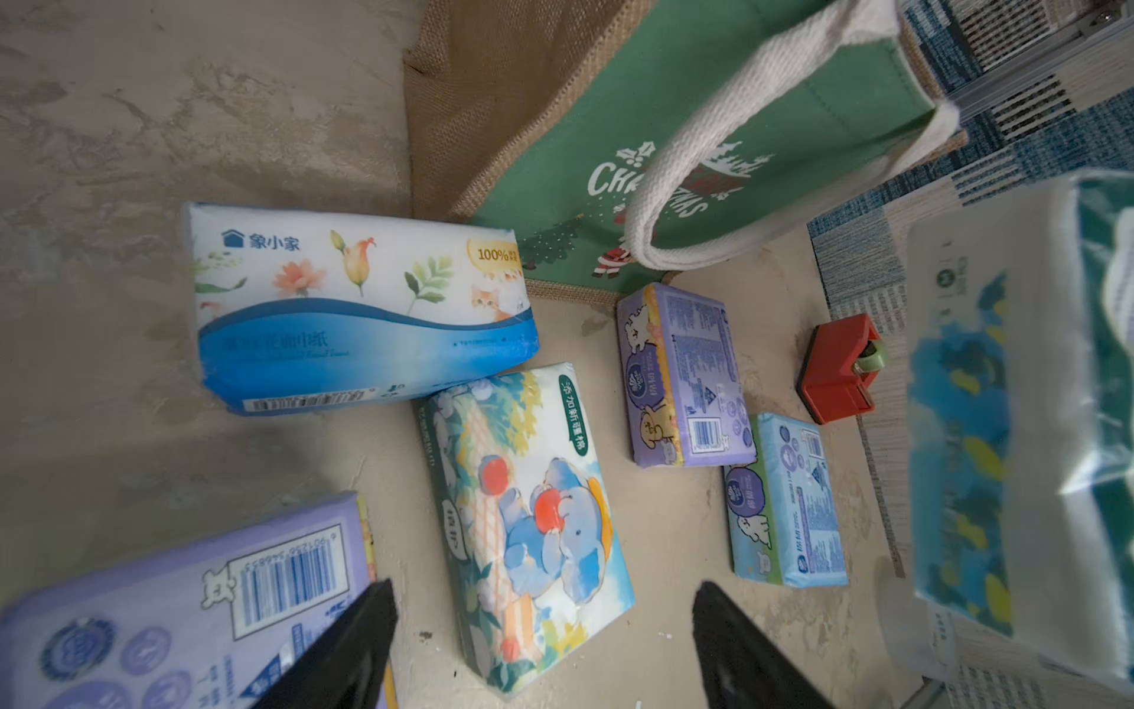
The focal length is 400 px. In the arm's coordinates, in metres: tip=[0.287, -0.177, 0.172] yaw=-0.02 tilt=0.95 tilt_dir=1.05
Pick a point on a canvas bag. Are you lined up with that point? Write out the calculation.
Canvas bag: pixel (623, 129)
Spot straight below the gripper: (391, 522)
Offset right in the picture ~ 0.049 m
Offset up in the picture ~ 0.162 m
Picture right, in the arm's axes = (cos(yaw), sin(yaw)) = (cos(-0.02), sin(-0.02)) = (1.000, -0.020)
Picture up, in the arm's axes = (-sin(yaw), cos(yaw)) = (0.020, 1.000)
Move = offset right * picture right + offset up * picture up = 0.049 * (1.000, -0.020) + 0.162 * (0.020, 1.000) = (0.052, 0.161) m
New position = tip + move = (0.287, -0.177) + (0.052, 0.161) = (0.339, -0.016) m
Length of the move = sqrt(0.052**2 + 0.161**2) = 0.169 m
Lined up (within 0.02 m)? 0.169 >= 0.02, so no
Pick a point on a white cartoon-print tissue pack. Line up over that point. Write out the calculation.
White cartoon-print tissue pack: pixel (348, 308)
Spot straight below the gripper: (391, 522)
Offset right in the picture ~ -0.045 m
Offset up in the picture ~ 0.078 m
Picture right, in the arm's axes = (cos(yaw), sin(yaw)) = (cos(-0.02), sin(-0.02)) = (1.000, -0.020)
Picture up, in the arm's axes = (-sin(yaw), cos(yaw)) = (0.020, 1.000)
Move = offset right * picture right + offset up * picture up = -0.045 * (1.000, -0.020) + 0.078 * (0.020, 1.000) = (-0.043, 0.079) m
New position = tip + move = (0.287, -0.177) + (-0.043, 0.079) = (0.244, -0.098) m
Length of the move = sqrt((-0.043)**2 + 0.079**2) = 0.090 m
Lined up before moving (within 0.02 m)? 0.090 >= 0.02, so no
